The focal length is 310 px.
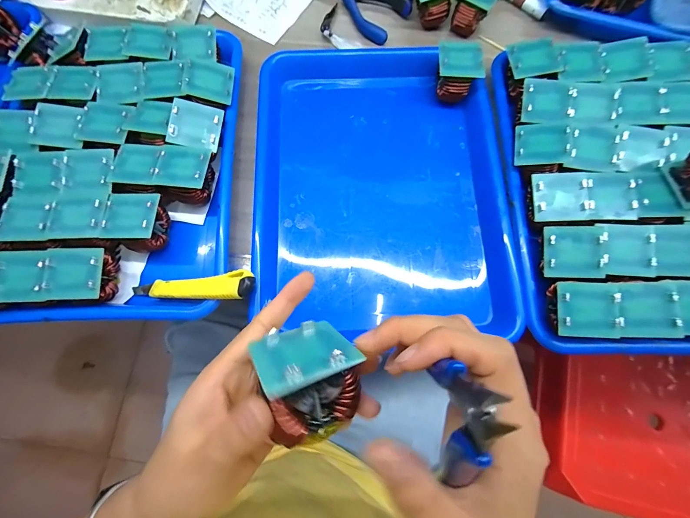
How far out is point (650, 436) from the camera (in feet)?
1.640

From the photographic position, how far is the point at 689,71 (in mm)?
316

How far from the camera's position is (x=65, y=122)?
307 mm

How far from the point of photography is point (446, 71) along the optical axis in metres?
0.319

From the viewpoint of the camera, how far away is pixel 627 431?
49.9cm

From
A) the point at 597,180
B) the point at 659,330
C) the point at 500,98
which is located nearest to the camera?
the point at 659,330

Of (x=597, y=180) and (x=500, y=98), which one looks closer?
(x=597, y=180)

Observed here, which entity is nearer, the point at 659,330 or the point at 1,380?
the point at 659,330

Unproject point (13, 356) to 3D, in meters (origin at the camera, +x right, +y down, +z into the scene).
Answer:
(-1.154, 0.340, 1.064)

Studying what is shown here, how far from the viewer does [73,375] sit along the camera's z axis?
1131 millimetres

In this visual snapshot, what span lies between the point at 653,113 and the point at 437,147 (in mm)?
208

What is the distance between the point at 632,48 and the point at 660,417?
0.563 meters

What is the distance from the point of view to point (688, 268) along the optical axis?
263mm

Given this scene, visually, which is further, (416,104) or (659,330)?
(416,104)

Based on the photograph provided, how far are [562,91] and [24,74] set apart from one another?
0.564 meters

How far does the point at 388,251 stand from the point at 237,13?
37.9 cm

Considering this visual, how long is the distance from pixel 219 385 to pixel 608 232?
0.326 m

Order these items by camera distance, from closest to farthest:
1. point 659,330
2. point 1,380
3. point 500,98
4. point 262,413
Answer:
point 262,413 < point 659,330 < point 500,98 < point 1,380

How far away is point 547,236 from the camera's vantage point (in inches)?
10.64

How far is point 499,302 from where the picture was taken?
0.290 meters

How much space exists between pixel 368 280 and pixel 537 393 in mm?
482

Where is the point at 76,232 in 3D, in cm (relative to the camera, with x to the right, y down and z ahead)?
(-24.8, -2.4, 28.2)

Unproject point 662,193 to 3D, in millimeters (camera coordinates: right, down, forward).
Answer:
(295, -61, 283)
